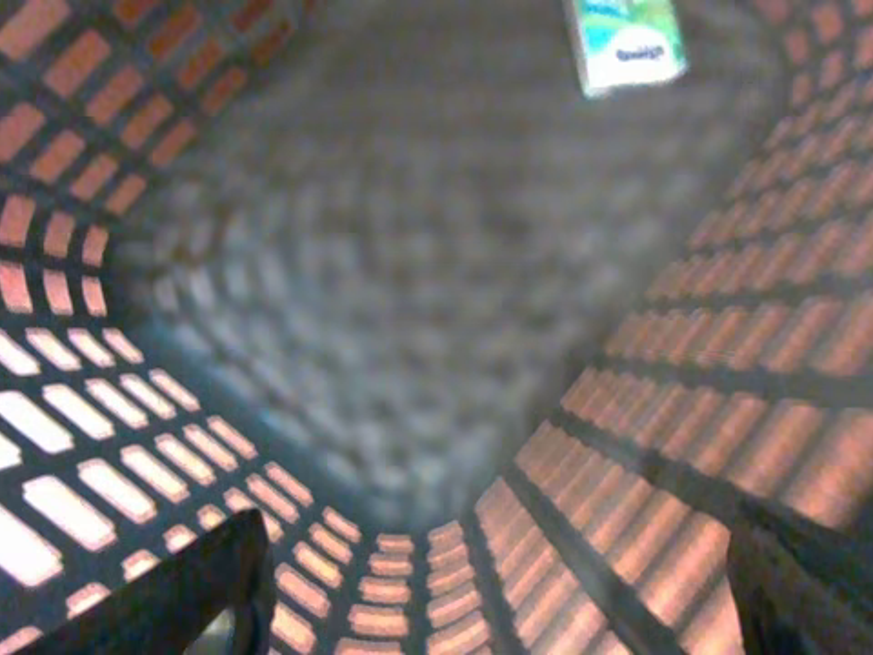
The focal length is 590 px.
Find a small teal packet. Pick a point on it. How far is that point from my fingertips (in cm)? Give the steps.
Where the fingertips would meet: at (497, 538), depth ~ 9.5 cm
Small teal packet: at (630, 48), depth ~ 33.2 cm
Ahead = object depth - fingertip depth = 33.2 - 9.5 = 23.7 cm
Right of the fingertips ~ 7.2 cm
Down from the fingertips ~ -19.2 cm
Straight-line distance = sqrt(ahead**2 + right**2 + down**2) = sqrt(23.7**2 + 7.2**2 + (-19.2)**2) = 31.3 cm
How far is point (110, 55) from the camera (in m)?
0.239
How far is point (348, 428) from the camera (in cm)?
30.7
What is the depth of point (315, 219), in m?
0.315
